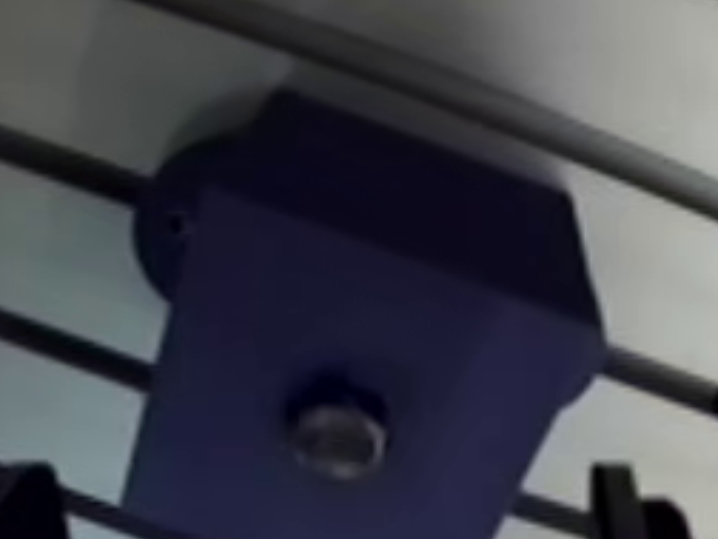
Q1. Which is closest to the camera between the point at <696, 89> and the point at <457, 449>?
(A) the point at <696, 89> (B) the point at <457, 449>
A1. B

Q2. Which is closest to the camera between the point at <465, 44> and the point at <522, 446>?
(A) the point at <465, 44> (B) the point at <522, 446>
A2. B

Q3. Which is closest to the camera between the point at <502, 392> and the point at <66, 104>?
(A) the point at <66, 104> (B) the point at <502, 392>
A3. B

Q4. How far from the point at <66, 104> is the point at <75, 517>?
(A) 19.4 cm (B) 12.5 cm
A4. B

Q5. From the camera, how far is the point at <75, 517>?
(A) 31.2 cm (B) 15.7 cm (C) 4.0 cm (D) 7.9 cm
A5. A

